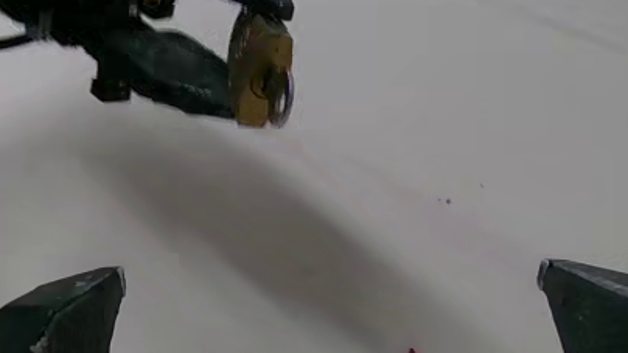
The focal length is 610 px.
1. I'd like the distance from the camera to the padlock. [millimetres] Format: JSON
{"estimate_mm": 155}
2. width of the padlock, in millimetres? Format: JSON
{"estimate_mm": 16}
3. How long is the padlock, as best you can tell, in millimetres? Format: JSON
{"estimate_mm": 29}
